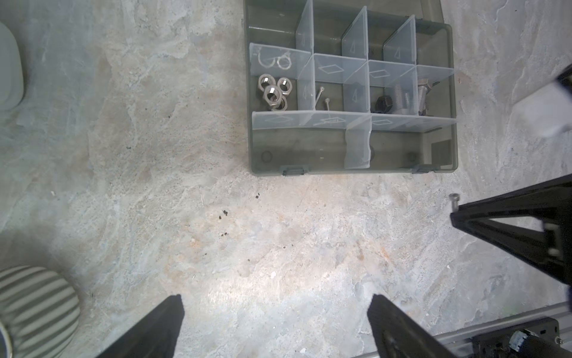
1. Say which of the thick bolts at x=422, y=95 and the silver nuts at x=272, y=92 is closer to the gripper's fingertips.
silver nuts
2. The black nut at x=383, y=102 right of the gripper?
yes
3. The black nut at x=383, y=102 relative to the end effector axis, up/down, as seen from the wrist camera? [cm] Roughly is fine.
up 6
4. What forward advance puts the fingertips level with the black nut at x=383, y=102? [cm] Roughly is fine. Just the number.
26
